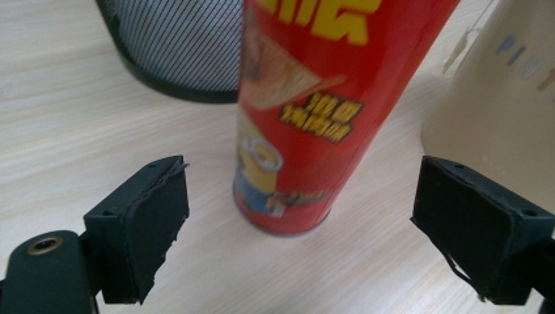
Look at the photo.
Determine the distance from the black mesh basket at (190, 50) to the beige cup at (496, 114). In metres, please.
About 0.209 metres
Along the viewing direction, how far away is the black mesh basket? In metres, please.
About 0.200 metres
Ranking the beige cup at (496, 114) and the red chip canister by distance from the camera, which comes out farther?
The beige cup
